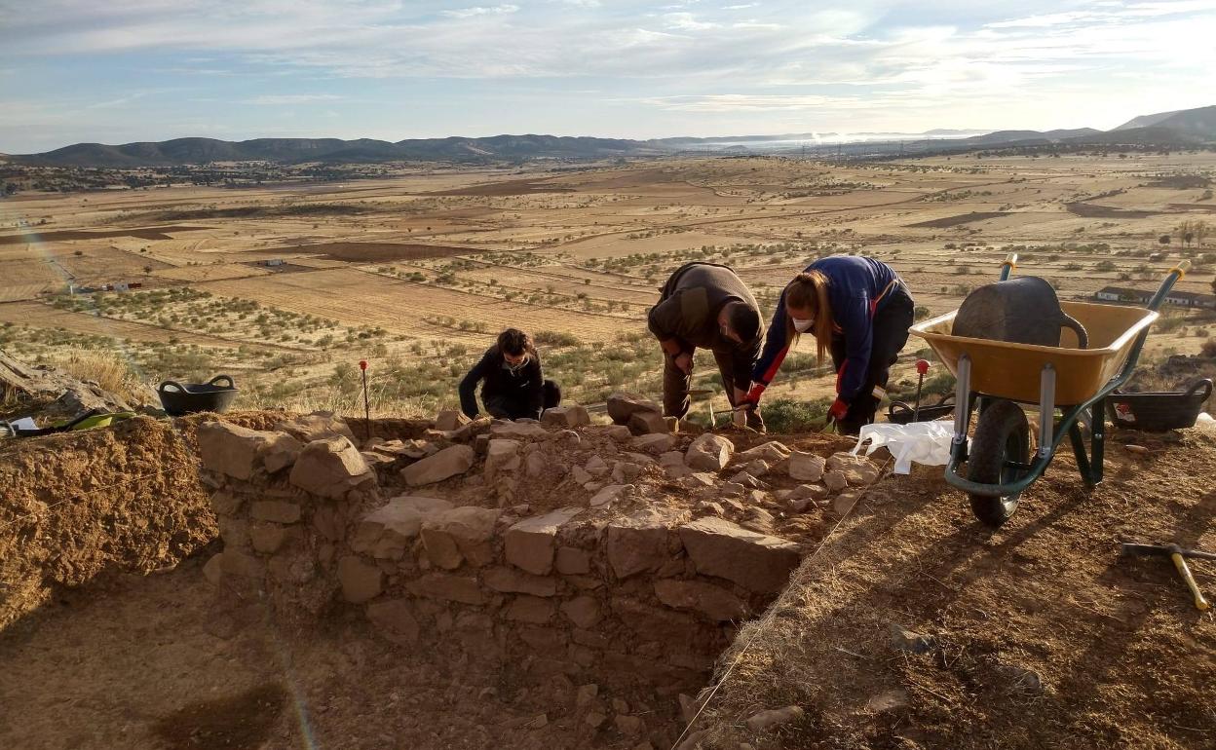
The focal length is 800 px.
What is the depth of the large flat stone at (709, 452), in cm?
501.6
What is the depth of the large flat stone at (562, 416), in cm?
598.4
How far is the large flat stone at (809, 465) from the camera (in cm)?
480.9
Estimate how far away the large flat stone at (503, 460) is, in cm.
526.6
